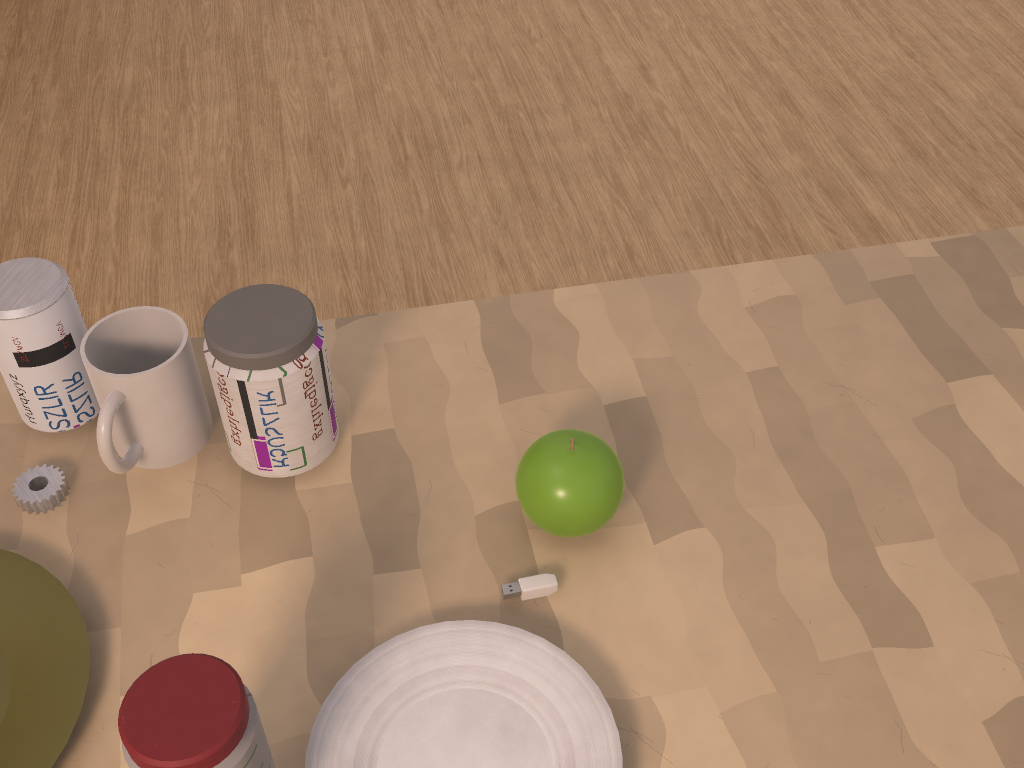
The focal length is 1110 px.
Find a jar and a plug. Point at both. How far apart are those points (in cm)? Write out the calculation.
Jar: pixel (271, 379), depth ~ 73.0 cm
Plug: pixel (530, 587), depth ~ 72.5 cm
Difference across the image ~ 21.9 cm
Depth difference = 73.0 - 72.5 = 0.5 cm
Total distance = sqrt(difference across the image**2 + depth difference**2) = sqrt(21.9**2 + 0.5**2) = 21.9 cm
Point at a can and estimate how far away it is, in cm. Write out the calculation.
Pixel: (44, 346)
Edge pixels: (28, 257), (57, 432)
Size in pixels = sqrt((57 - 28)**2 + (432 - 257)**2) = 177 px
Physical size ~ 13.2 cm
Depth = focal length * physical size / size in pixels = 1110 * 13.2 / 177 = 82.8 cm
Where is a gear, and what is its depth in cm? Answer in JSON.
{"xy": [44, 496], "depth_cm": 77.6}
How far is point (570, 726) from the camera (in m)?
0.66
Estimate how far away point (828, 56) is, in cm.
290.7
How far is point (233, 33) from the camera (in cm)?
298.1
